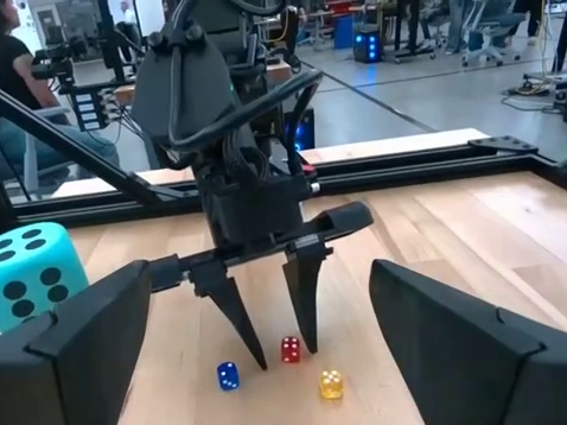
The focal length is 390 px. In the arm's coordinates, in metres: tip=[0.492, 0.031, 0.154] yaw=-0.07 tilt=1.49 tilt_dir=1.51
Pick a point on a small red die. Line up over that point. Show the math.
Small red die: pixel (290, 344)
Spot straight below the gripper: below the picture
Offset right in the picture ≈ 0.013 m
Offset up in the picture ≈ 0.128 m
Picture right, in the arm's axes = (cos(yaw), sin(yaw)) = (cos(-0.07), sin(-0.07)) = (0.998, -0.070)
Picture up, in the arm's axes = (-sin(yaw), cos(yaw)) = (0.070, 0.998)
Move = offset right × picture right + offset up × picture up = 0.013 × (0.998, -0.070) + 0.128 × (0.070, 0.998) = (0.022, 0.127) m
New position = tip + move = (0.492, 0.031) + (0.022, 0.127) = (0.514, 0.158) m
Length of the move = √(0.022² + 0.127²) = 0.129 m
Lined up before the move (within 0.02 m)? 0.129 ≥ 0.02, so no
